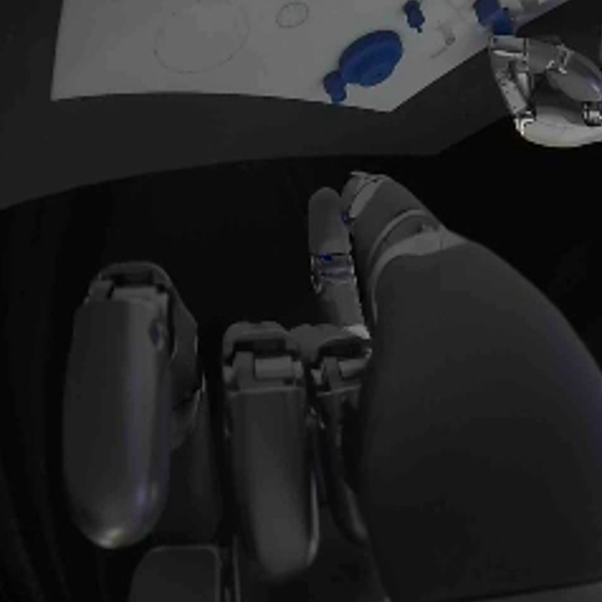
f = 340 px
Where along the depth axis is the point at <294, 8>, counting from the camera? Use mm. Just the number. 205
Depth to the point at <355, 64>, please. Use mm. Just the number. 268
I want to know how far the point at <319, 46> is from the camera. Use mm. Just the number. 253
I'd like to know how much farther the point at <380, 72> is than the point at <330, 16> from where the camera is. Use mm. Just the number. 57
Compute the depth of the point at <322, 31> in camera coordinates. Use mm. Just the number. 236
